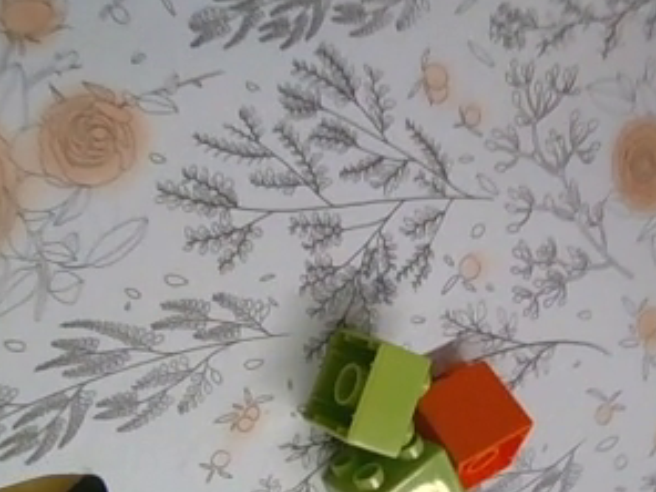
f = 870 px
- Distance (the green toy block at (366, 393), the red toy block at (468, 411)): 46 millimeters
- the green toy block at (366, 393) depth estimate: 256 millimeters
